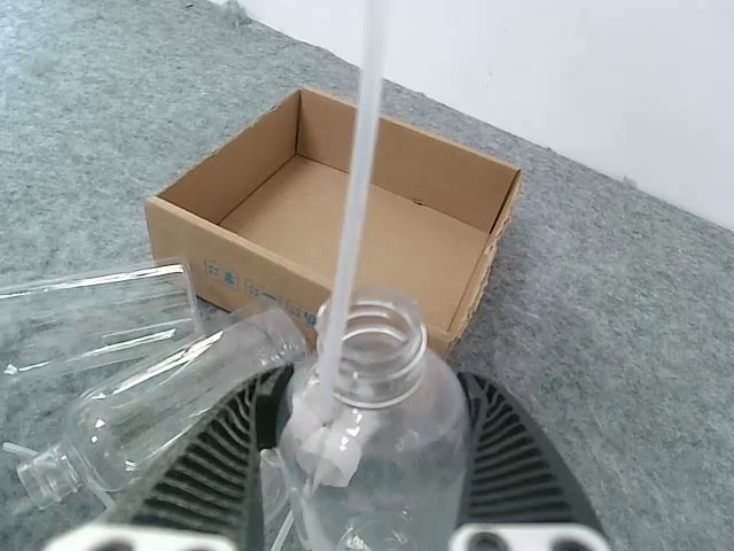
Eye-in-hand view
Of the tube located at (352, 184) and the point at (557, 356), which one is farther from the camera?
The tube located at (352, 184) is farther.
Which is more close to camera, the open box located at (396, 173) or the point at (509, 116)?
Should be the open box located at (396, 173).
Give me the range from the camera to the point at (282, 121). Answer in inches.
It's about 13.5 inches away.
Please tell me the depth of the point at (471, 410) as seen from the camera. Answer in inches.
Roughly 4.3 inches from the viewpoint.
From the camera, how far is the point at (212, 83), in inches?
The depth is 17.2 inches.
